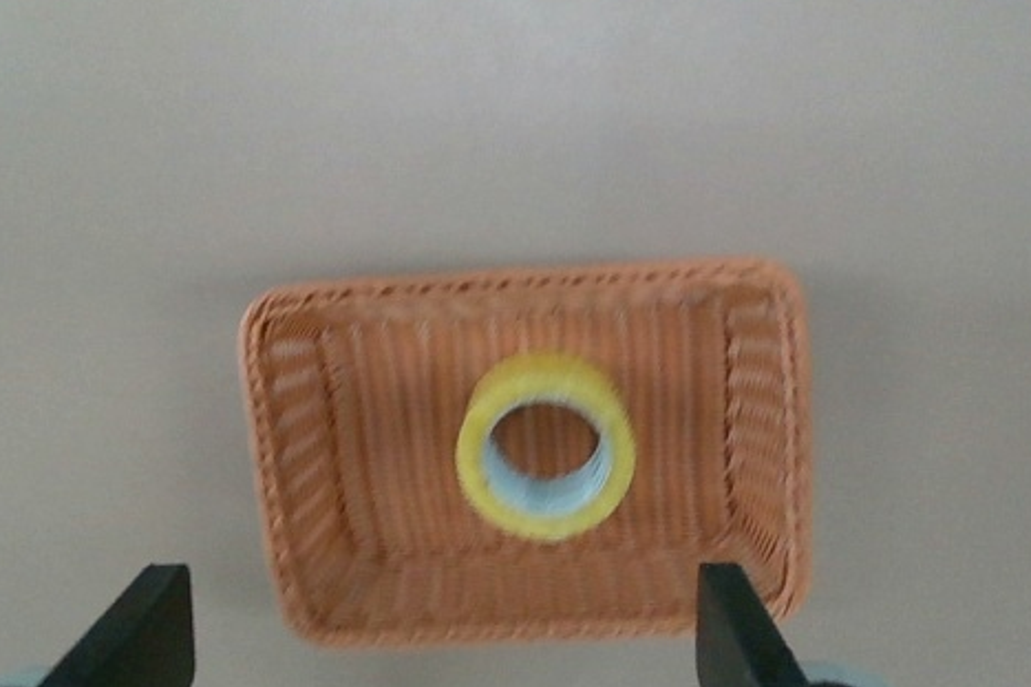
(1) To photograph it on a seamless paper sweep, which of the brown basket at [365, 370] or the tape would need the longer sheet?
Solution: the brown basket
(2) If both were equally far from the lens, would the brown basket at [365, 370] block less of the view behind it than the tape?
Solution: no
